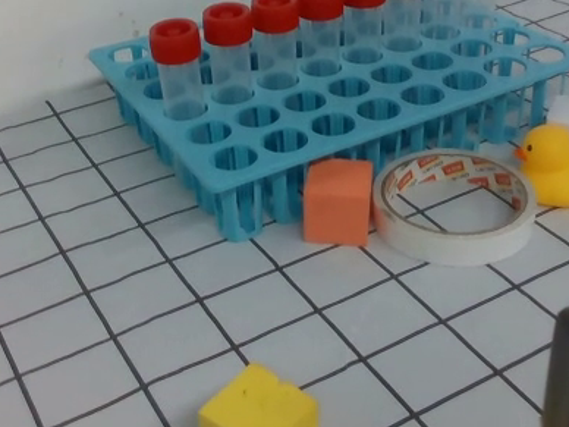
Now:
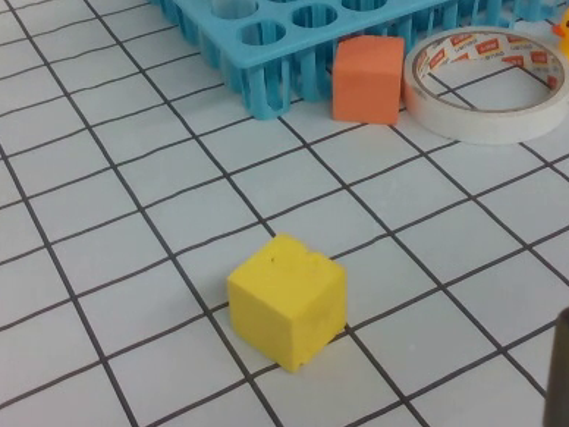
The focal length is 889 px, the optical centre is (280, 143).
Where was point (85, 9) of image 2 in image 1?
[62, 132]
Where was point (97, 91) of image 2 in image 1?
[72, 215]
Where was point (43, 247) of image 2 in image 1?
[13, 378]
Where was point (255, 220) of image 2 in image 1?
[228, 347]
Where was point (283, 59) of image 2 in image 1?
[255, 183]
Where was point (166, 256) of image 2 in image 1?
[138, 386]
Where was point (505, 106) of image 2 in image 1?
[472, 227]
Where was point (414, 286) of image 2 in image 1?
[386, 415]
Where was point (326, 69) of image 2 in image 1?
[297, 191]
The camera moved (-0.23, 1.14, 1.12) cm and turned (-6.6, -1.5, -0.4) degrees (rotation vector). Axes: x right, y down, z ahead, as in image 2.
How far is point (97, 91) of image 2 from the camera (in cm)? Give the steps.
Same point in image 1: (72, 215)
Lens distortion: small
Without the rotation = (72, 215) rotated by (6.6, 1.5, 0.4) degrees = (97, 111)
Disparity in y = 111 - 91 = 20 px
Pixels from centre = 111 - 143 = -32 px
Depth = (focal length * move down - pixels from centre * move ahead) / disparity = (889 * 1.14 - (-32) * 1.12) / 20 = (1013.46 - (-35.84)) / 20 = 1049.3 / 20 = 52.5 cm
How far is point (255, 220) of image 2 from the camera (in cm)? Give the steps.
Same point in image 1: (228, 347)
Lens distortion: small
Without the rotation = (228, 347) rotated by (6.6, 1.5, 0.4) degrees = (251, 241)
Disparity in y = 241 - 220 = 21 px
Pixels from centre = 241 - 143 = 98 px
Depth = (focal length * move down - pixels from centre * move ahead) / disparity = (889 * 1.14 - 98 * 1.12) / 21 = (1013.46 - 109.76) / 21 = 903.7 / 21 = 43.0 cm
